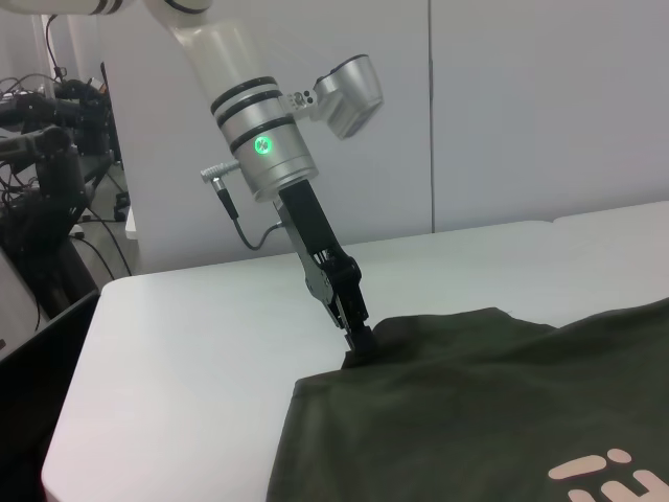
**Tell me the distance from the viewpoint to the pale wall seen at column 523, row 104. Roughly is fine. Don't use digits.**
thirty-four inches

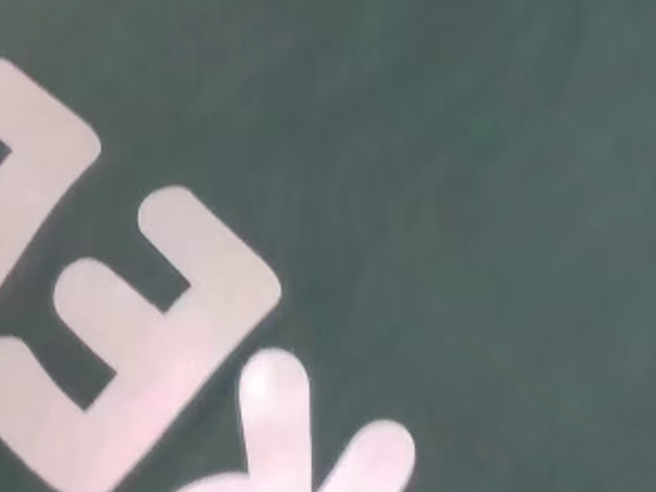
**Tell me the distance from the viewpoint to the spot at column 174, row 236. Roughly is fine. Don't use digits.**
ten inches

